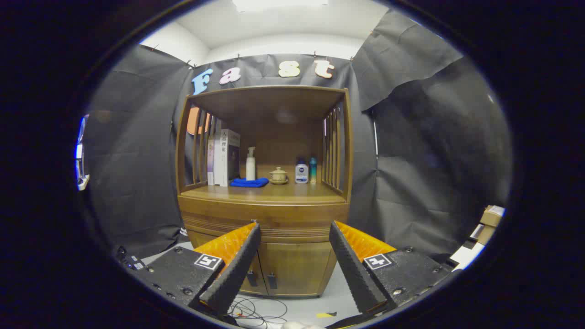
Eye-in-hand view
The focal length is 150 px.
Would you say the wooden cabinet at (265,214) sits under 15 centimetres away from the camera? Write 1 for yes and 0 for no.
0

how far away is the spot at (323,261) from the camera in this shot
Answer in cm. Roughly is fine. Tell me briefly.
The depth is 39 centimetres.

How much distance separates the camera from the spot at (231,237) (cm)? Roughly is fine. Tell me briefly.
Estimated at 10 centimetres.

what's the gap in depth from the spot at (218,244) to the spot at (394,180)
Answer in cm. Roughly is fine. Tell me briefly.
Around 70 centimetres, I think.

